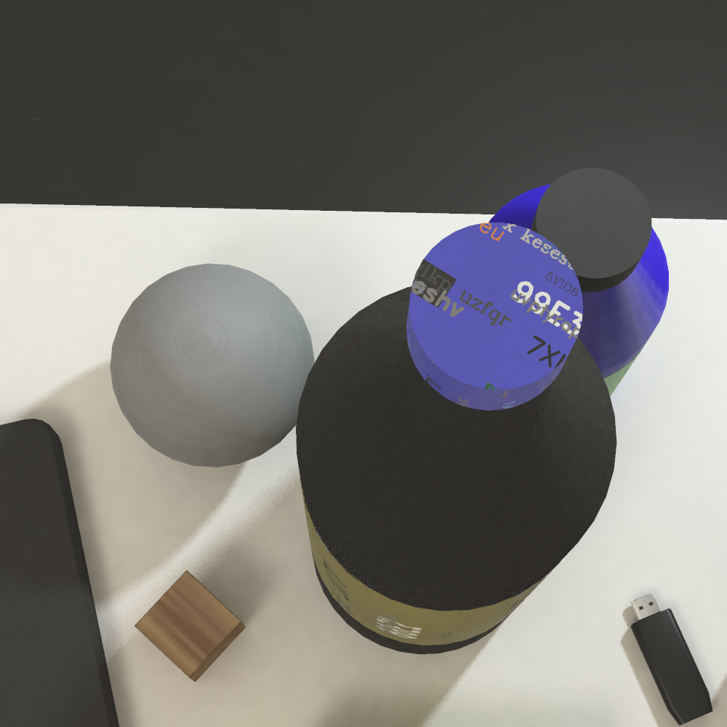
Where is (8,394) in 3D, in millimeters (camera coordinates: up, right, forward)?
(-11, -123, 605)

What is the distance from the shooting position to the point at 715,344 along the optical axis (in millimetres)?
612

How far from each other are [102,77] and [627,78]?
0.400 metres

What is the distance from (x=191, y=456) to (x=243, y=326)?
0.047 m

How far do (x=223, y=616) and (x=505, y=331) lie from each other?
0.937ft

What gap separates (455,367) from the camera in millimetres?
299

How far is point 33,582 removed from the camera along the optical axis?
578 mm

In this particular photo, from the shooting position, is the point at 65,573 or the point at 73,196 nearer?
the point at 65,573

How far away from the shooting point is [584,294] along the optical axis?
0.467 metres

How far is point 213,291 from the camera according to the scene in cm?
55.0

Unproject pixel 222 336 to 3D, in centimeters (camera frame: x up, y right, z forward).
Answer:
(0.8, -4.4, 54.2)

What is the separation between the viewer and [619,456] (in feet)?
1.975

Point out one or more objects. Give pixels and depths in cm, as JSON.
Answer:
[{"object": "ball", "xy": [211, 365], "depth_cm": 54.1}, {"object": "plug", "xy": [669, 661], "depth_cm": 58.0}]

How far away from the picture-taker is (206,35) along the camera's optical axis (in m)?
1.340

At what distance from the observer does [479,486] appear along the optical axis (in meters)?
0.368

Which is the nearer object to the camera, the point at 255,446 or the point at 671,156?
the point at 255,446

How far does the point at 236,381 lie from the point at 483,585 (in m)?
0.162

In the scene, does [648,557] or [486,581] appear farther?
[648,557]
